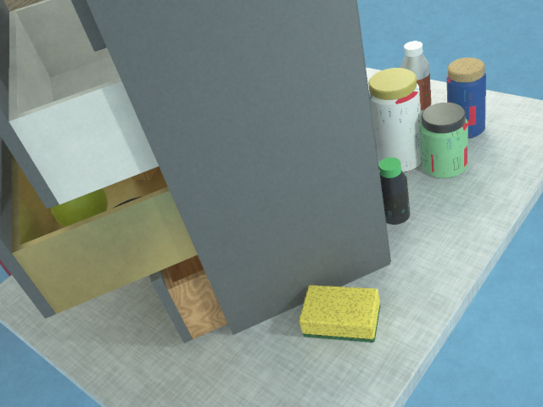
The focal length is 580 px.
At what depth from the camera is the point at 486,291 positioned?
5.793 feet

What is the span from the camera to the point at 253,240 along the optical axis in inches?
26.70

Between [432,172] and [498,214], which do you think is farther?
[432,172]

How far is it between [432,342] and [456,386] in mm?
986

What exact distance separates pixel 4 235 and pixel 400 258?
48.7 cm

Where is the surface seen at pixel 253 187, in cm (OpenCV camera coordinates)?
(-2.0, -1.7, 63.6)

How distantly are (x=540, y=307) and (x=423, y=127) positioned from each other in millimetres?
1077

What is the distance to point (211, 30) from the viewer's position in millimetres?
522

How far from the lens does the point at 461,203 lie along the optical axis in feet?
2.773

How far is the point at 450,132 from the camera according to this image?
837mm

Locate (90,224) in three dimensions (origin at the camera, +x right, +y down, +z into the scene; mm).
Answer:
(-186, 21, 609)

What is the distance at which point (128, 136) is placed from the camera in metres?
0.568

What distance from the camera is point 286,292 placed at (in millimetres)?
747

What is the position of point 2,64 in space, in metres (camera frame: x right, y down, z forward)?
(-0.268, -0.139, 0.593)

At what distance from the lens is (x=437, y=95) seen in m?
1.072

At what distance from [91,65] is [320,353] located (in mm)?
499

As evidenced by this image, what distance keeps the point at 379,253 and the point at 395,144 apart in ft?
0.662

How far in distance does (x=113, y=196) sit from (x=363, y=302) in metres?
0.365

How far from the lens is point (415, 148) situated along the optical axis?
89.7 centimetres
